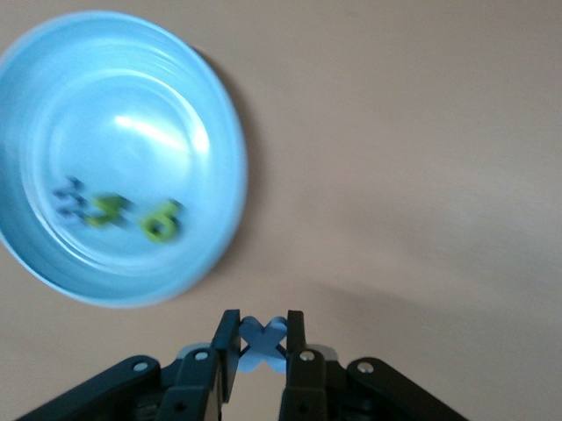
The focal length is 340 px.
Input: Find the depth of the blue plate at (133, 88). Tell me briefly.
Output: Close to 24.4cm.
Input: Find the depth of pixel (291, 240). Tell me briefly.
Output: Close to 25.0cm.
Input: Find the depth of pixel (441, 45). Tell me briefly.
Output: Close to 22.3cm.
Input: Find the depth of the dark blue letter at (69, 200). Tell me briefly.
Output: Close to 25.9cm.
Input: Find the depth of pixel (234, 103). Tell me briefly.
Output: Close to 24.2cm.
